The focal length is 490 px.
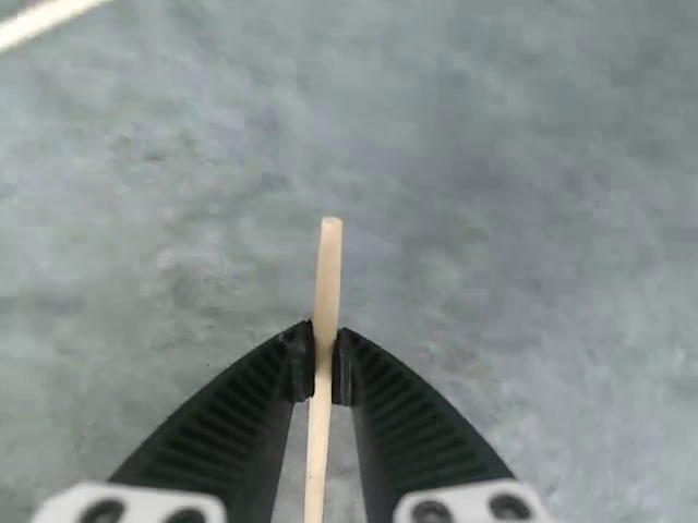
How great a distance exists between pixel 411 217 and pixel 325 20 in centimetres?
6.5

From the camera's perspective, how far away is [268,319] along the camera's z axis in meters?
0.174

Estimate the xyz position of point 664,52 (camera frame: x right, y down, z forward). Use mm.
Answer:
(93, -64, 150)

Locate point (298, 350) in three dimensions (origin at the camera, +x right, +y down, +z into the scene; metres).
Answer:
(-0.014, 0.021, 0.115)

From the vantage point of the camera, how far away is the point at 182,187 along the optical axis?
6.18 inches

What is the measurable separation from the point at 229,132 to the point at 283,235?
3.6 centimetres

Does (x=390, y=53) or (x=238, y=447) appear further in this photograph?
(x=390, y=53)

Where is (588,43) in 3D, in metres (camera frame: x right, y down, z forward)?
(0.068, -0.065, 0.147)

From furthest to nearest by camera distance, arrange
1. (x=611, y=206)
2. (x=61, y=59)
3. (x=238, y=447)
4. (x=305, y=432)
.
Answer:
1. (x=305, y=432)
2. (x=611, y=206)
3. (x=61, y=59)
4. (x=238, y=447)

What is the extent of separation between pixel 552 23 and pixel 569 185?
5.0cm

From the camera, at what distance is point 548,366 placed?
0.188 m

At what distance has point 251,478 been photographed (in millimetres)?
82

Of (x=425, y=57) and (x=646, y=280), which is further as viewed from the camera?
(x=646, y=280)

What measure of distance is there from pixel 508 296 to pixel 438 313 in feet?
0.084

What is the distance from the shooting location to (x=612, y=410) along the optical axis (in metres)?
0.197

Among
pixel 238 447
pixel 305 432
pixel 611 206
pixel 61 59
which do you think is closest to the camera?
pixel 238 447

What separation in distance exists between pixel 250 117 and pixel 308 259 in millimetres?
49

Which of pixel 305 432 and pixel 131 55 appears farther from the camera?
pixel 305 432

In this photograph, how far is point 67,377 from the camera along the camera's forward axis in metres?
0.178

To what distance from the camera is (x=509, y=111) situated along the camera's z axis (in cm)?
15.3

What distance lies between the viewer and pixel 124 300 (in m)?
0.169

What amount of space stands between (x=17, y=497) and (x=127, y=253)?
0.119 m

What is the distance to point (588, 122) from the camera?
6.13 inches
